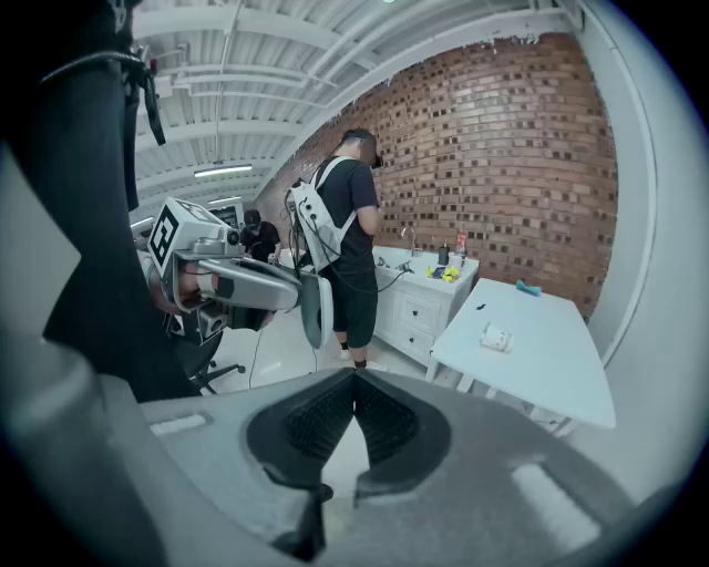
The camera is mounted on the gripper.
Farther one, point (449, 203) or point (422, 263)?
point (422, 263)
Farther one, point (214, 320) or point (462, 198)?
point (462, 198)
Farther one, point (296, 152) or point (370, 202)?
point (296, 152)
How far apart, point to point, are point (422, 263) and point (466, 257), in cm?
around 34.0 cm
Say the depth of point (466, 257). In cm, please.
around 106.9 cm
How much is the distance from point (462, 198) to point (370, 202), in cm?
around 76.8 cm
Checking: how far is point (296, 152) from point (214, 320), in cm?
around 337.5 cm
